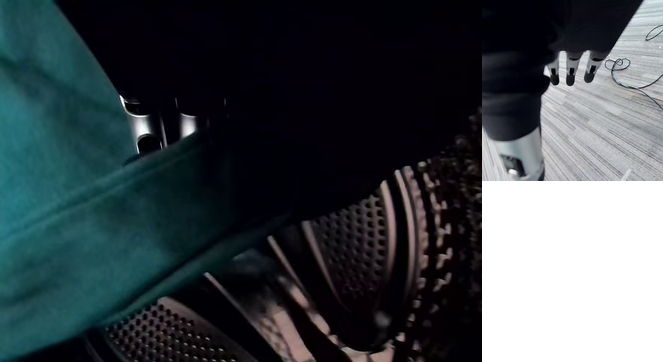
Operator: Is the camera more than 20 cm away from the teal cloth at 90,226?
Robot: Nope
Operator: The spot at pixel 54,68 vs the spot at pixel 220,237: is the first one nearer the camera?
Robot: Nope
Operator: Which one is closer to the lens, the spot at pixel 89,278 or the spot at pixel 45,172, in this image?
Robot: The spot at pixel 89,278
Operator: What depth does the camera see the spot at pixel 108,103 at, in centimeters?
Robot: 10.9 cm
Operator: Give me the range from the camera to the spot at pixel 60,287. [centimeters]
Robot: 7.9 cm
